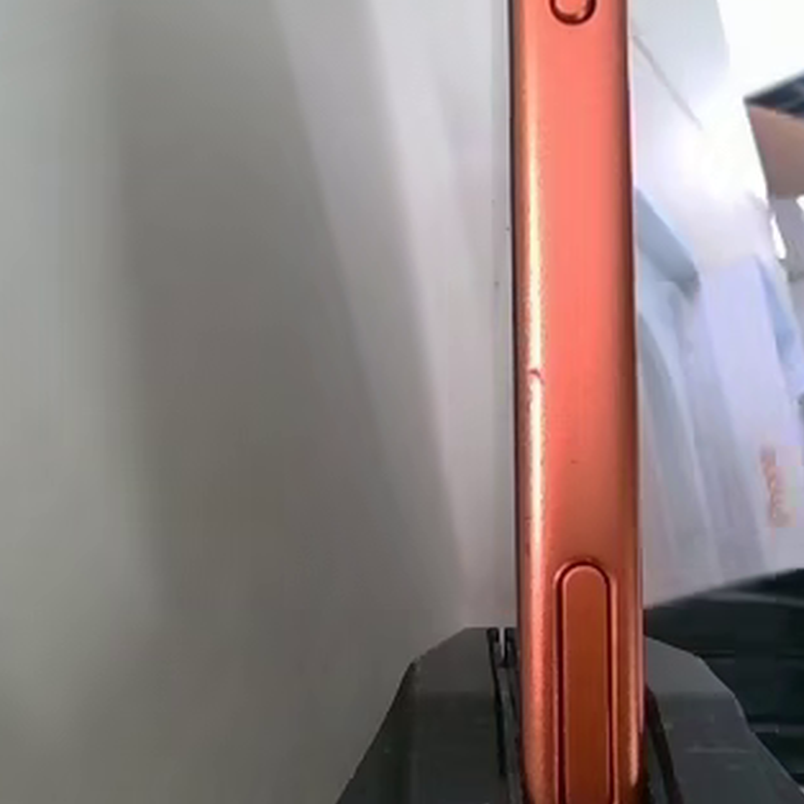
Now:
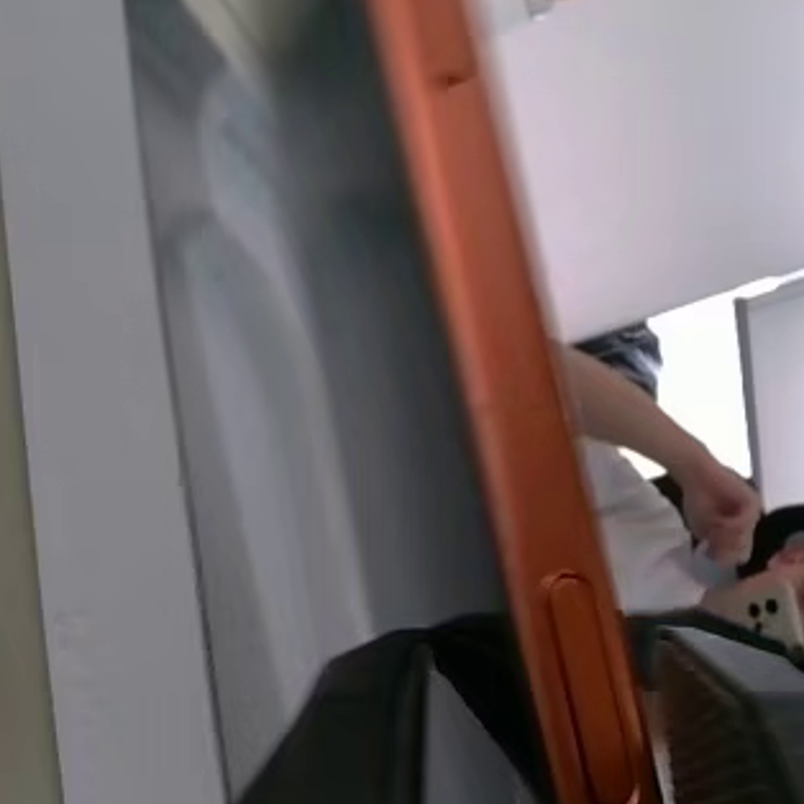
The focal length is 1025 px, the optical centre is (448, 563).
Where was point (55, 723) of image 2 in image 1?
hidden
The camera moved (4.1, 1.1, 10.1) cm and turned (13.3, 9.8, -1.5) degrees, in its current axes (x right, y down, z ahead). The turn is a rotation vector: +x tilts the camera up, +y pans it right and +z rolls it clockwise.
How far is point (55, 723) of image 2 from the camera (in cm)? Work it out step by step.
Same point in image 1: hidden, so can't triangulate
Depth by eye: about 14.2 cm
